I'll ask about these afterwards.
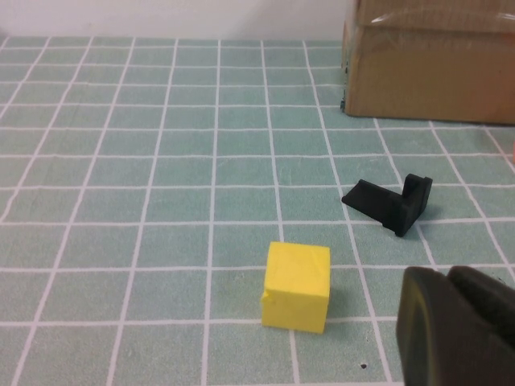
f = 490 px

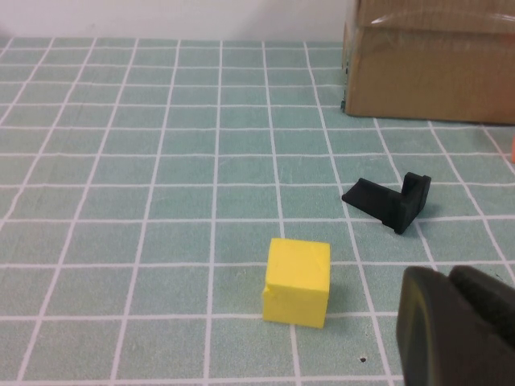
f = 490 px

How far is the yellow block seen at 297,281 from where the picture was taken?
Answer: approximately 26.0 cm
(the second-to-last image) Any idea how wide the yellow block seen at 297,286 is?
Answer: approximately 3.5 cm
